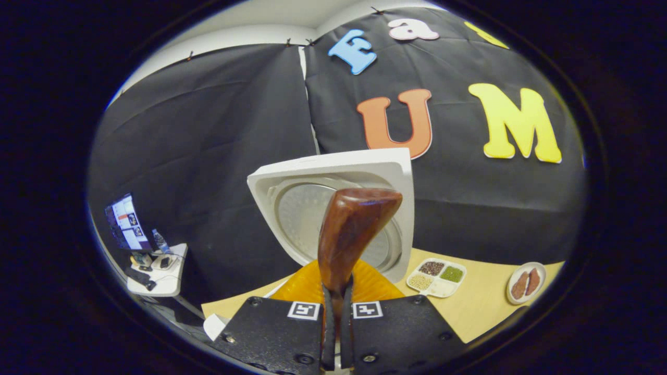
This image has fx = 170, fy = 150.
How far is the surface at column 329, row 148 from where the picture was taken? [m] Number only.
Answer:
0.764
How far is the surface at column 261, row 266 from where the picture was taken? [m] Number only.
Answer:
0.917
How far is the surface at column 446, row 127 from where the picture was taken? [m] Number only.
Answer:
0.434
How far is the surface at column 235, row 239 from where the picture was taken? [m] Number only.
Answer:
0.896
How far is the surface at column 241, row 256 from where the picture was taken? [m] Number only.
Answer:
0.929
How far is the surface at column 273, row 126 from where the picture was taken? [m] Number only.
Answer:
0.677
